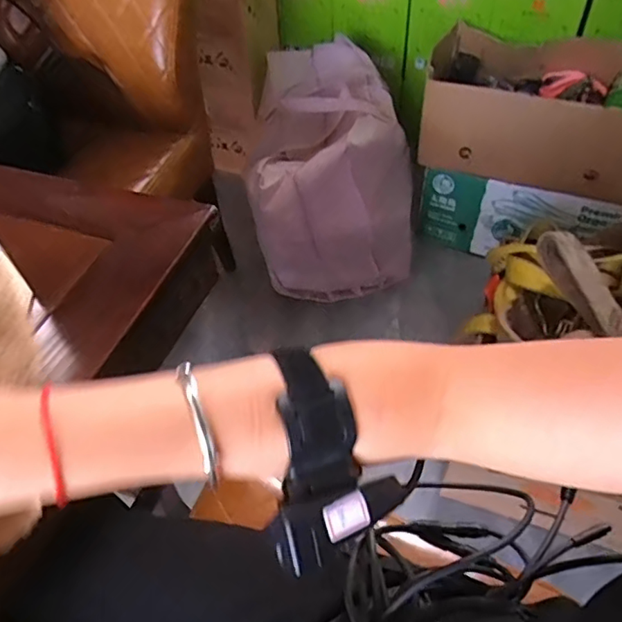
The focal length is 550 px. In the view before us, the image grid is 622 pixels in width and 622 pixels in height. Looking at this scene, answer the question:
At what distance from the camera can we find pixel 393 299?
1316 millimetres

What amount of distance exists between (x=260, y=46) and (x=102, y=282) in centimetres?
123.4

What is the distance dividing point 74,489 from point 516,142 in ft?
4.053

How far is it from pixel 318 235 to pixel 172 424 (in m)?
0.942

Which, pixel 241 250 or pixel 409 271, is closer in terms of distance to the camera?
pixel 409 271

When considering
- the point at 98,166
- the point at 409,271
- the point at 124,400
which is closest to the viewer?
the point at 124,400

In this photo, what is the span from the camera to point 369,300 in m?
1.287

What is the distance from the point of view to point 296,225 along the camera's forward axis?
114.4cm

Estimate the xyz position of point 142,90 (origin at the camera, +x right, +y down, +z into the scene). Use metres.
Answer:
(-0.314, -0.410, 1.026)

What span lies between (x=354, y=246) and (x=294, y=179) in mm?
236

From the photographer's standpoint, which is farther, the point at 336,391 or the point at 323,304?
the point at 323,304

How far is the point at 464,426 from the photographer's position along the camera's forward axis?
27.4 cm

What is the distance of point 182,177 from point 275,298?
1.388 feet

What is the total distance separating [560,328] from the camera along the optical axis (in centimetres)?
95.8

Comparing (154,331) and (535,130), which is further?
(535,130)

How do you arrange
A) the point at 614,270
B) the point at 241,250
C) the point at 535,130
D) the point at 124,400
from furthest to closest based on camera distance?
the point at 241,250, the point at 535,130, the point at 614,270, the point at 124,400

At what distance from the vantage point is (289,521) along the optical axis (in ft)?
0.865

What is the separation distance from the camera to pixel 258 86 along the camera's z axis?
150.1 centimetres

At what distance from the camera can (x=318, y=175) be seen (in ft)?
3.450

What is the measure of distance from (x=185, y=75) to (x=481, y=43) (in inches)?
32.28

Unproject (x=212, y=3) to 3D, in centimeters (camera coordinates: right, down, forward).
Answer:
(-24.5, -76.2, 136.9)

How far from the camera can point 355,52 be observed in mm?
1374

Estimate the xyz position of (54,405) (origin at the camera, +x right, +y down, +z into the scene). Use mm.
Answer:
(-113, 42, 243)
